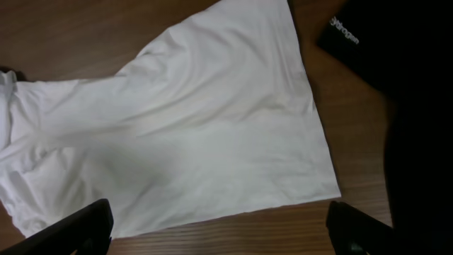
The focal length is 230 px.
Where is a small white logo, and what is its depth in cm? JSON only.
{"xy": [335, 23], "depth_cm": 29.8}
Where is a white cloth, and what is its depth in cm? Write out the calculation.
Location: (185, 138)
Endpoints: (142, 50), (175, 225)
Apparent span = sqrt((175 - 142)^2 + (225 - 50)^2) = 178 px
Real span: about 30.8 cm
Distance = focal length * real span / apparent span = 230 * 30.8 / 178 = 39.8 cm
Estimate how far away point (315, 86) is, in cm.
32.5
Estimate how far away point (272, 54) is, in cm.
33.0
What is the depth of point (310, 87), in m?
0.33
